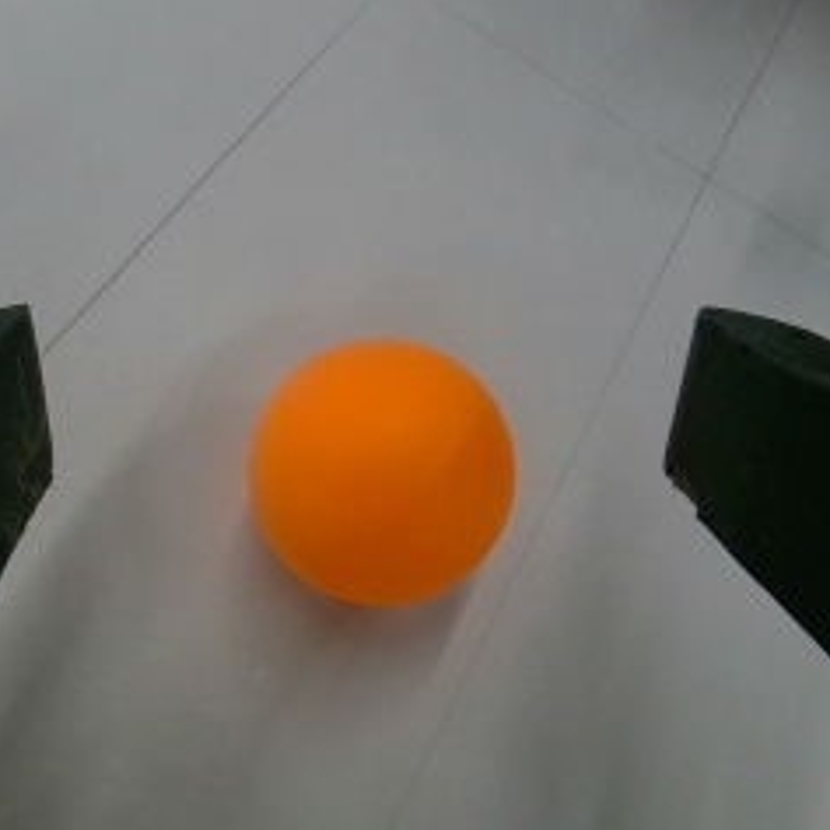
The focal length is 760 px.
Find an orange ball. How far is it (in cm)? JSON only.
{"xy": [379, 450], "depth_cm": 9.9}
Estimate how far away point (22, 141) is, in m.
0.147
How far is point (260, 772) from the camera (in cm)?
11.6
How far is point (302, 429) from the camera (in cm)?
10.4
